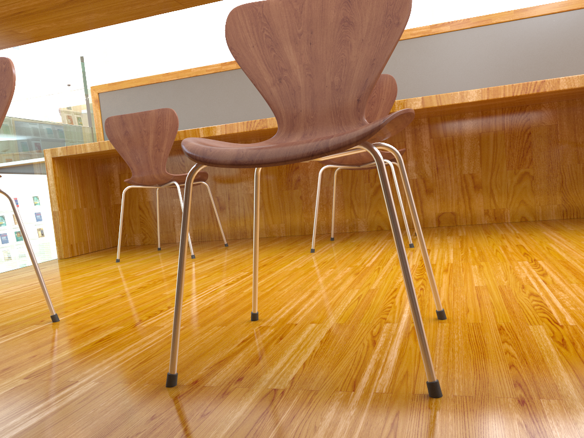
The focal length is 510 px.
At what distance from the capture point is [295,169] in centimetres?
280

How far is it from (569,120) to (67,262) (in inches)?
101

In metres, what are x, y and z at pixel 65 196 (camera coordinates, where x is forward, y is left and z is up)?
(2.82, 1.26, 0.13)

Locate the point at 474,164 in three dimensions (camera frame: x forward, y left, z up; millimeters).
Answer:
(2519, -907, 271)

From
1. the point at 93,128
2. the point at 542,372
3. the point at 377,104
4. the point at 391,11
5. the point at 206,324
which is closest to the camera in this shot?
the point at 542,372

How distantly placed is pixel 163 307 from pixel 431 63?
6.26 feet

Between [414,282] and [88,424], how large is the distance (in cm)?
92

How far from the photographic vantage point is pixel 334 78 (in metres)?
1.01

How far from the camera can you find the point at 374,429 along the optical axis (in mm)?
606

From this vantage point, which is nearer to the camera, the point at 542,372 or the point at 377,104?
the point at 542,372

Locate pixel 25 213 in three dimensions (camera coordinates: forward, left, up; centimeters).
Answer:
(261, 138, 3)

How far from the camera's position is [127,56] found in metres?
10.9

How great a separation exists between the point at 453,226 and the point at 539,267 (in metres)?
1.15

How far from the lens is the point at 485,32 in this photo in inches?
97.9

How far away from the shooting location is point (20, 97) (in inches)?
409

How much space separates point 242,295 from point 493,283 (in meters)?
0.66

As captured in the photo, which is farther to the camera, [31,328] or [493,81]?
[493,81]

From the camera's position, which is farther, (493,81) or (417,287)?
(493,81)

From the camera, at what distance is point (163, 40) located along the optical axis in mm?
10922

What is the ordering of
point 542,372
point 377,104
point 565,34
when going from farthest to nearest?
point 565,34 > point 377,104 > point 542,372

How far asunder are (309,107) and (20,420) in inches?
28.8

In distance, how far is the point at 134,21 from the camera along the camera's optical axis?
35.4 feet

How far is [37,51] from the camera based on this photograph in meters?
9.16
